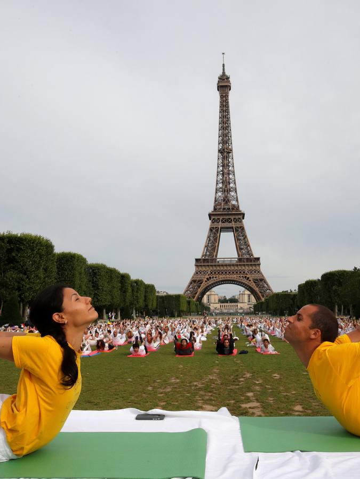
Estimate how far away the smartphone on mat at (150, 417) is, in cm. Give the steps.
Opposite edges: (135, 416), (165, 417)
Physical size ≈ 29.1 cm
Apparent size = √((165 - 135)² + (417 - 416)²) = 30 px
Focal length ≈ 420 px
Depth = focal length × physical size / apparent size = 420 × 29.1 / 30 = 407.4 cm
